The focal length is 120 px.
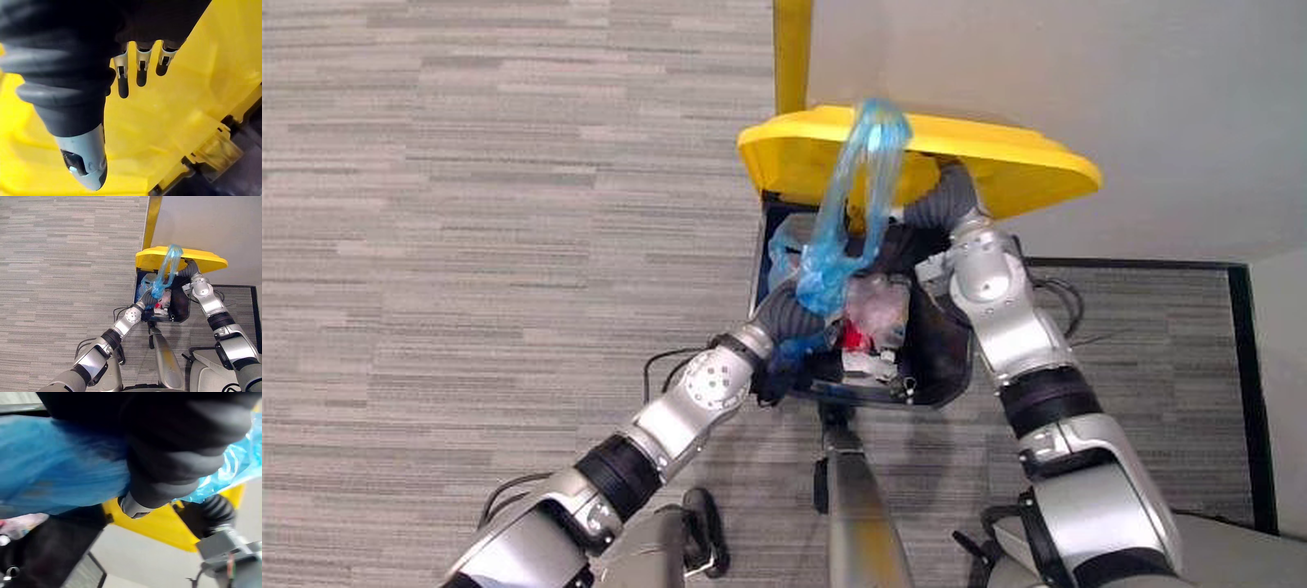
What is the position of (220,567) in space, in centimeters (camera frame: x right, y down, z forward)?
(10.4, 8.8, 14.6)

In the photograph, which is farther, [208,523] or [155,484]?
[208,523]

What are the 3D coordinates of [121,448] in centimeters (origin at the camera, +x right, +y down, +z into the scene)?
(-0.8, -3.0, 8.2)

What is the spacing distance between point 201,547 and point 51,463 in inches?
6.90

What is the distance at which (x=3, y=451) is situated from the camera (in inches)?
2.85

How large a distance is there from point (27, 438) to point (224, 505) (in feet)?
0.677

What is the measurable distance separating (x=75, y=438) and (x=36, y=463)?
30mm

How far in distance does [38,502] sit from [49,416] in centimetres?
6.9

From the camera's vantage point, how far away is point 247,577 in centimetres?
12.2

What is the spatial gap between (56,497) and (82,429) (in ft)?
0.182

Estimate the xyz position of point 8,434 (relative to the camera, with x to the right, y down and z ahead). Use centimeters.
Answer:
(-7.2, -3.4, 7.0)

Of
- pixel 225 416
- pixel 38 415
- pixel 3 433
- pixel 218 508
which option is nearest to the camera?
pixel 225 416

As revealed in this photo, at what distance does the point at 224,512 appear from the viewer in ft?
0.530

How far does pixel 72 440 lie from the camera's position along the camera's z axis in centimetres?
7.6

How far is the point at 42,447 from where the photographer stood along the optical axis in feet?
0.247

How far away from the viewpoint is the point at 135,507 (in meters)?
0.104

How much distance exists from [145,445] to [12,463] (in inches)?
3.28

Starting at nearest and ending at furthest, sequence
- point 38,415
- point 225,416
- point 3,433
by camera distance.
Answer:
point 225,416
point 3,433
point 38,415

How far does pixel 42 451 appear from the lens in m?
0.076

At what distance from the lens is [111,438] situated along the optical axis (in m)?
0.080

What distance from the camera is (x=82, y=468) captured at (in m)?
0.088

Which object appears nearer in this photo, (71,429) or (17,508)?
(71,429)

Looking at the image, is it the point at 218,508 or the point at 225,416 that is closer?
the point at 225,416
